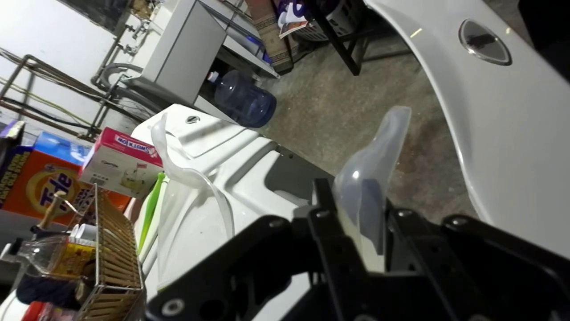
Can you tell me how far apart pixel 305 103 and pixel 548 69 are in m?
1.938

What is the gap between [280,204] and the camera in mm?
490

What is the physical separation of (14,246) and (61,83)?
2084 millimetres

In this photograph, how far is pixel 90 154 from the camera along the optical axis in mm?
737

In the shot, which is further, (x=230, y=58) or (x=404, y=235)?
(x=230, y=58)

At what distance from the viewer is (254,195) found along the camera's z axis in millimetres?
541

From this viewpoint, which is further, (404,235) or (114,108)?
(114,108)

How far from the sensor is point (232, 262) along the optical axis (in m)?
0.099

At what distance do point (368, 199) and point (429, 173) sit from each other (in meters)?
1.320

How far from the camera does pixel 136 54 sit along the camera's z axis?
7.723ft

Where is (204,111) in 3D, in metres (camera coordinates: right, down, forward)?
(-0.608, -0.377, 2.388)

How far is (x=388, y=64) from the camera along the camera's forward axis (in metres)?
1.780

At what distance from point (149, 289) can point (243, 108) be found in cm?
196.7

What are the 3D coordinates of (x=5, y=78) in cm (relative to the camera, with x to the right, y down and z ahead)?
(-175.3, -52.3, 203.3)

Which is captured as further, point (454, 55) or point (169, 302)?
point (454, 55)

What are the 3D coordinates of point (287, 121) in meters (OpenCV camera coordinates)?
(0.004, -0.295, 2.304)

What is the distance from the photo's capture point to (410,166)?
1430mm

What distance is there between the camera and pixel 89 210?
2.480ft

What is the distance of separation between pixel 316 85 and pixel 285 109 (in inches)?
12.36

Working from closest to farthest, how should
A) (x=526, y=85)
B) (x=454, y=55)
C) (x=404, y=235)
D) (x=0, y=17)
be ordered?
(x=404, y=235), (x=526, y=85), (x=454, y=55), (x=0, y=17)

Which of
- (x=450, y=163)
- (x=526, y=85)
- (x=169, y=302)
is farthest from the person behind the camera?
(x=450, y=163)

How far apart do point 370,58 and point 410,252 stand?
1.964m

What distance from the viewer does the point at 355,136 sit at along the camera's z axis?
5.746 feet
